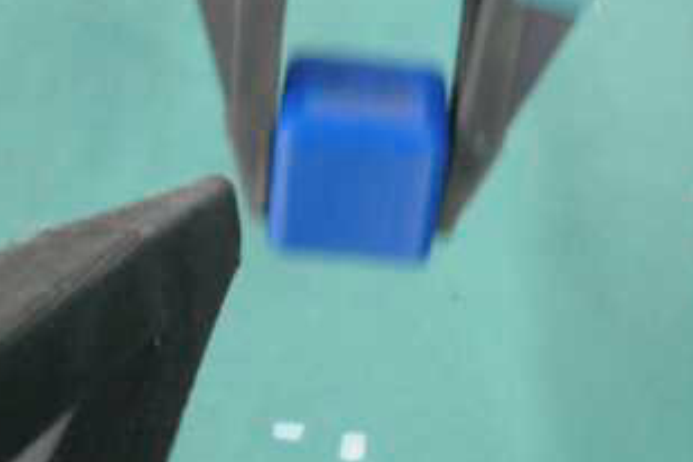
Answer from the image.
- Would you mind estimating how wide the blue block at (359, 140) is?
- approximately 1.3 in
- Please report the distance between the lens and the blue block at (359, 140).
- approximately 10.9 in
